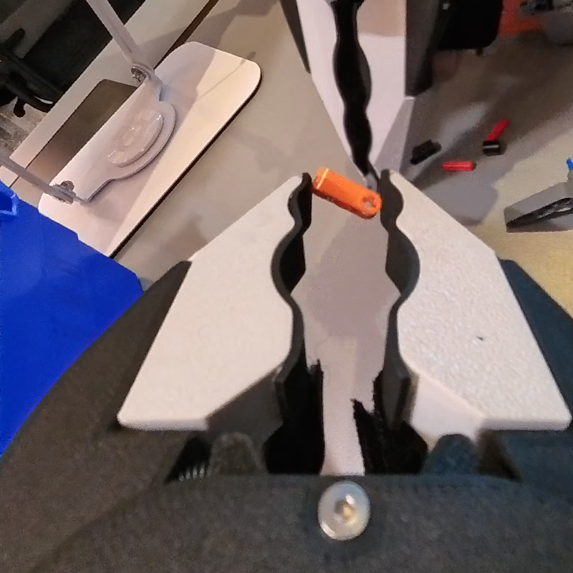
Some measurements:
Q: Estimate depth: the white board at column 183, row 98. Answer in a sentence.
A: From where the picture was taken, the white board at column 183, row 98 is about 38.1 centimeters away.
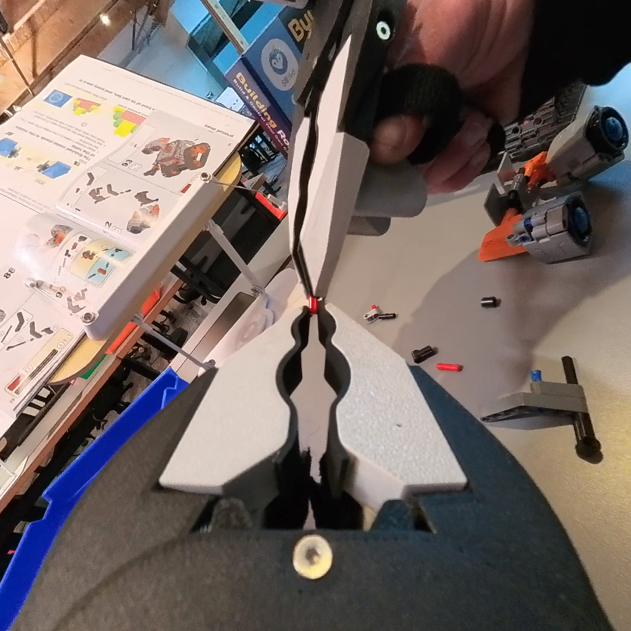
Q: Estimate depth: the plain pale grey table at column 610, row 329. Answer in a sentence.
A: From where the picture was taken, the plain pale grey table at column 610, row 329 is about 17.4 centimeters away.
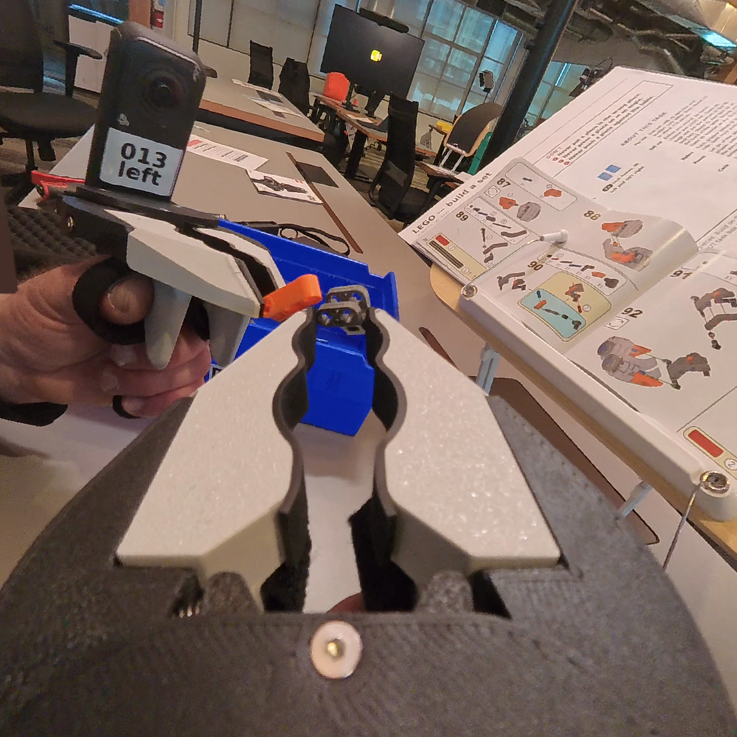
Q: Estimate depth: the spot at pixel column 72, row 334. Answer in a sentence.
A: From where the picture was taken, the spot at pixel column 72, row 334 is about 20.9 centimeters away.
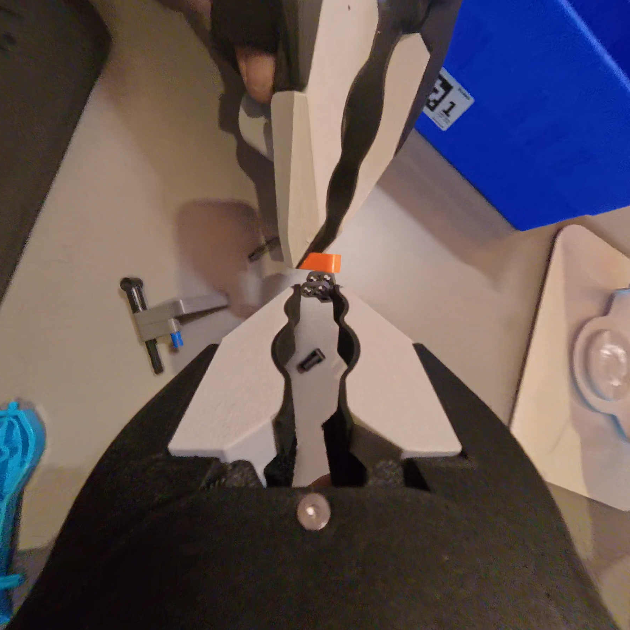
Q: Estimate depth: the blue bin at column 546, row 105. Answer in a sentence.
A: From where the picture was taken, the blue bin at column 546, row 105 is about 16.0 centimeters away.
